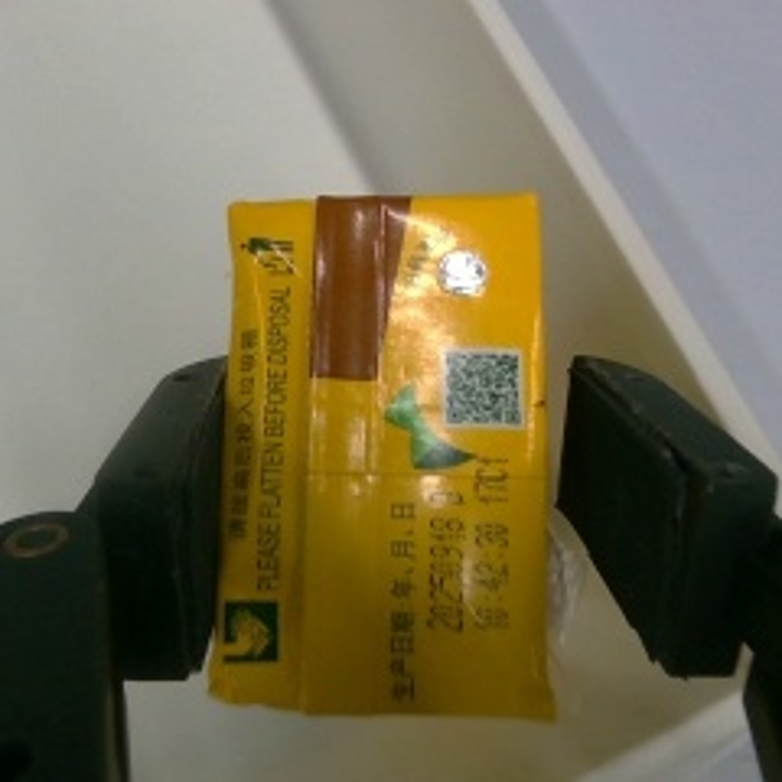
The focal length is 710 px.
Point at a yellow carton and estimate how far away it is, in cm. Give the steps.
Position in the image: (382, 597)
Endpoints: (226, 456), (545, 456)
Apparent span = 545 - 226 = 319 px
True span ~ 3.9 cm
Depth = focal length * true span / apparent span = 710 * 3.9 / 319 = 8.7 cm
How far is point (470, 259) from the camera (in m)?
0.095
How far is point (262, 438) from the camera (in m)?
0.082
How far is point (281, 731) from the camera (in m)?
0.176
